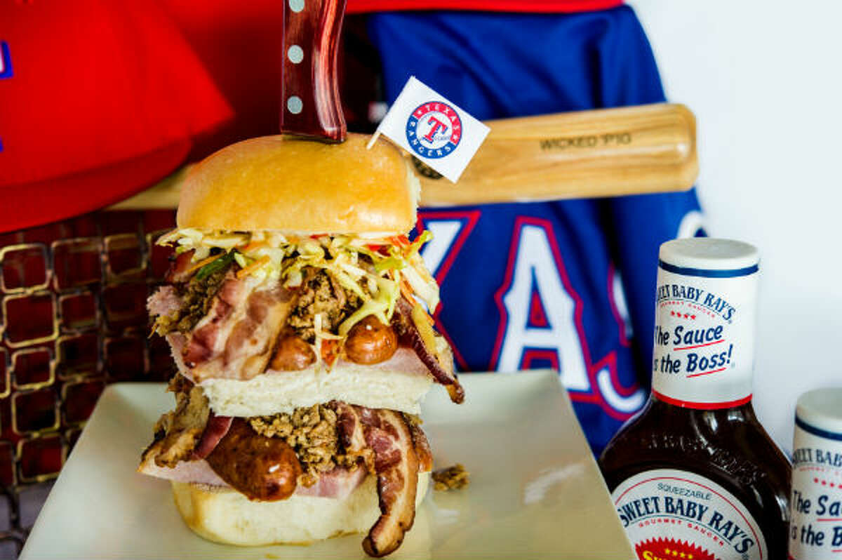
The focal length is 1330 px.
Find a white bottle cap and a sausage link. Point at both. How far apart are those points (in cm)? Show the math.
White bottle cap: at (706, 323), depth ≈ 56.0 cm
Sausage link: at (255, 463), depth ≈ 59.9 cm
Difference across the image ≈ 20.5 cm
Depth difference = 59.9 − 56.0 = 3.9 cm
Total distance = √(difference across the image² + depth difference²) = √(20.5² + 3.9²) = 20.9 cm
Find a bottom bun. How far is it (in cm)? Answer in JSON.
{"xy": [278, 515], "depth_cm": 62.5}
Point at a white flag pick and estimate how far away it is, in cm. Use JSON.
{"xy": [432, 129], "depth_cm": 61.2}
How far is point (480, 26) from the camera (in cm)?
72.0
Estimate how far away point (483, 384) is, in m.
0.745
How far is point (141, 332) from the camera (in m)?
0.808
